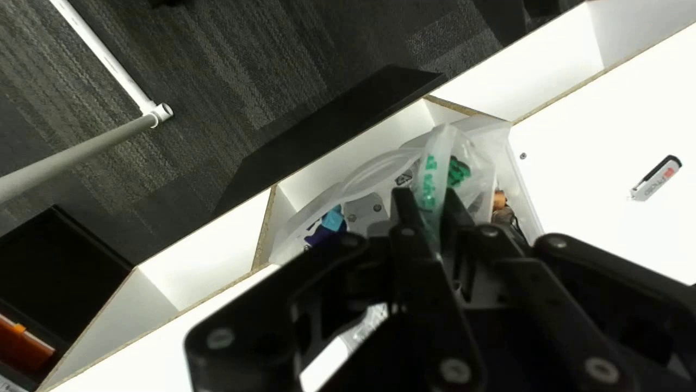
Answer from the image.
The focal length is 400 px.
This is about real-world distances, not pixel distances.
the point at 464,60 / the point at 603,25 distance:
581 millimeters.
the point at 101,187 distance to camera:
1214 millimeters.
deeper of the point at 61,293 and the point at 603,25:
The point at 61,293.
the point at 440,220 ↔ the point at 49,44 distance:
1302 millimeters.
